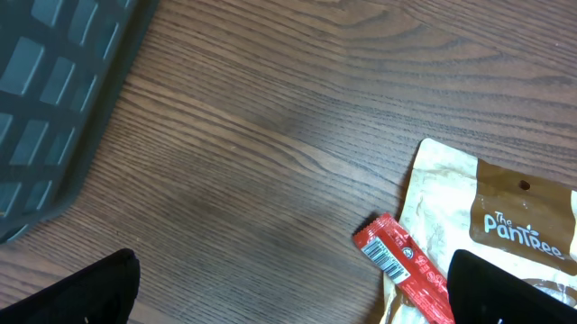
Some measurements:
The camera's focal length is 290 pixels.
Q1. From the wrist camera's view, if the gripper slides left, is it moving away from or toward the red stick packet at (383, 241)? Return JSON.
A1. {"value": "away from"}

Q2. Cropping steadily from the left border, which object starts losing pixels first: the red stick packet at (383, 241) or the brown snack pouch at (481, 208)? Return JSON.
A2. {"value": "the red stick packet"}

